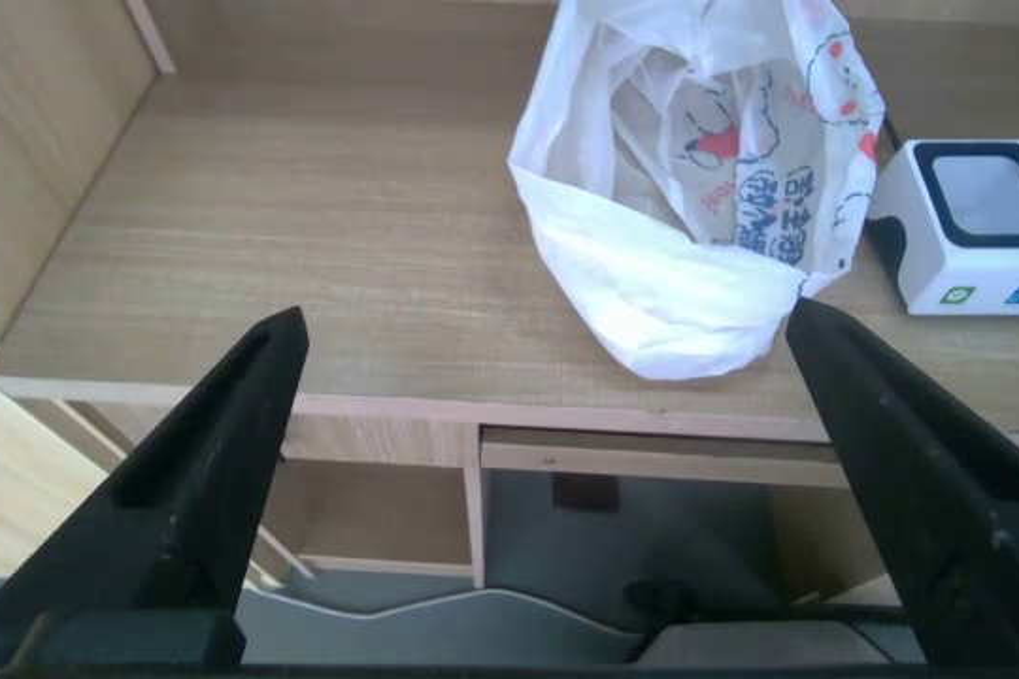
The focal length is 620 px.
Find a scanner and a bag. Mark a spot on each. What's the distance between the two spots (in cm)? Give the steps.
Scanner: at (978, 223), depth ≈ 39.7 cm
Bag: at (695, 191), depth ≈ 47.3 cm
Difference in the image plane ≈ 16.5 cm
Depth difference = 47.3 − 39.7 = 7.6 cm
Straight-line distance = √(difference in the image plane² + depth difference²) = √(16.5² + 7.6²) = 18.2 cm
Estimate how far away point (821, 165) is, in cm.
43.7
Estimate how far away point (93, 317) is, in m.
0.409
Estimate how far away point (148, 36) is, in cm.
52.3
